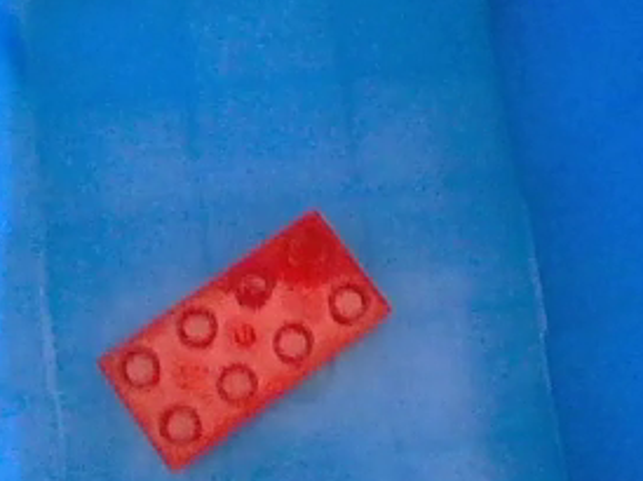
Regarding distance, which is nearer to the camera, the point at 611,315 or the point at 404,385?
the point at 611,315

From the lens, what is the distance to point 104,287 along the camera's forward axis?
0.765ft

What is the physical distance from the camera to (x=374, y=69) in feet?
0.820

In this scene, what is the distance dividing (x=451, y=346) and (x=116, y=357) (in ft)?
0.276

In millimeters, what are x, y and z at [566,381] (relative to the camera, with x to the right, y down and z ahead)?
(60, 35, 226)

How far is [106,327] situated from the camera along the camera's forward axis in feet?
0.758

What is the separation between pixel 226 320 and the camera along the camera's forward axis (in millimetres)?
215

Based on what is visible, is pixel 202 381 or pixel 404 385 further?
pixel 404 385

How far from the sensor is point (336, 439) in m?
0.229

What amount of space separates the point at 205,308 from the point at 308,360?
0.027 meters

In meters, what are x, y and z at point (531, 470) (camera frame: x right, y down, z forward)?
(0.053, 0.058, 0.230)

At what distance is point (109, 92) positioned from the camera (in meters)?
0.243

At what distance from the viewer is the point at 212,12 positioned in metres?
0.249

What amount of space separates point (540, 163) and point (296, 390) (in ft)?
0.271

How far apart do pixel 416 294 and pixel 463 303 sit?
0.041 feet

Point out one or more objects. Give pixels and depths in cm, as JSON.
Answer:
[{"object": "flat red brick", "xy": [249, 339], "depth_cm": 21.4}]

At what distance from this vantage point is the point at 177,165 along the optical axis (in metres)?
0.241

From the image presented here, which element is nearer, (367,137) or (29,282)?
(29,282)
